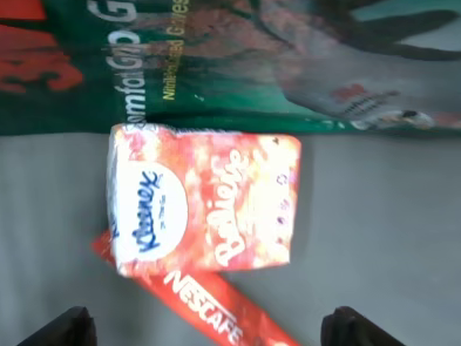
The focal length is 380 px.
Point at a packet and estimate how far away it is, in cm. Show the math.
Pixel: (202, 184)
Edge pixels: (108, 198), (295, 208)
Span in the image = sqrt((295 - 108)^2 + (208 - 198)^2) = 187 px
True span: about 7.3 cm
Depth = focal length * true span / span in the image = 380 * 7.3 / 187 = 14.8 cm
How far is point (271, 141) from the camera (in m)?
0.147
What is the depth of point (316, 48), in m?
0.095
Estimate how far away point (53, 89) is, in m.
0.121
